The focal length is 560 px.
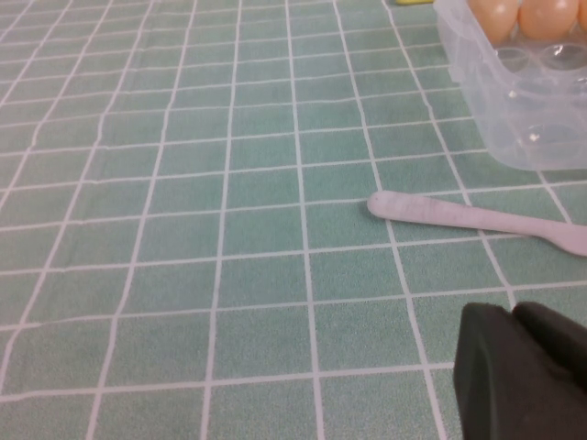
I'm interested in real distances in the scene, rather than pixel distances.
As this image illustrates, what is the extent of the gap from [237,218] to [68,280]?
101mm

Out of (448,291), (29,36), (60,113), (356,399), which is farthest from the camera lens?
(29,36)

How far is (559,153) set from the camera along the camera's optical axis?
333 millimetres

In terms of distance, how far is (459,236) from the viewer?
1.008 ft

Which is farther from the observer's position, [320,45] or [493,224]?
[320,45]

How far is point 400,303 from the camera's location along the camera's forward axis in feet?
0.901

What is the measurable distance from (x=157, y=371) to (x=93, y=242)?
0.365ft

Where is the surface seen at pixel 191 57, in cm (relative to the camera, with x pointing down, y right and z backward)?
(-15.5, -9.6, -51.6)

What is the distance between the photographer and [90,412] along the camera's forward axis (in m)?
0.248

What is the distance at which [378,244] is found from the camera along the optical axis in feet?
1.012

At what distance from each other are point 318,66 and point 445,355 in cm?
30.2

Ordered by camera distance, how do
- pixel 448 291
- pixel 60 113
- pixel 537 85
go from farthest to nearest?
pixel 60 113 → pixel 537 85 → pixel 448 291

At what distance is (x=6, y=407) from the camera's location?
25.5 centimetres

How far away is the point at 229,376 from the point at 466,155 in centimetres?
20.9

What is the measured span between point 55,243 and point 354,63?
0.915 feet

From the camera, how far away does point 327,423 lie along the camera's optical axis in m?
0.231

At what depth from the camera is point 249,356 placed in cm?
26.1

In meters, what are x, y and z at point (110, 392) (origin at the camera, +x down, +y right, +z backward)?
(0.076, -0.084, -0.254)

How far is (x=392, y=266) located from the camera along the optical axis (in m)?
0.295

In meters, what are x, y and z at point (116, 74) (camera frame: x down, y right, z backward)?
(-0.135, -0.160, -0.504)

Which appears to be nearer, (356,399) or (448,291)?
(356,399)

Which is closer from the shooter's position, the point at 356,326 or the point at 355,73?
the point at 356,326

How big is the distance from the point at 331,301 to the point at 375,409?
0.208 ft
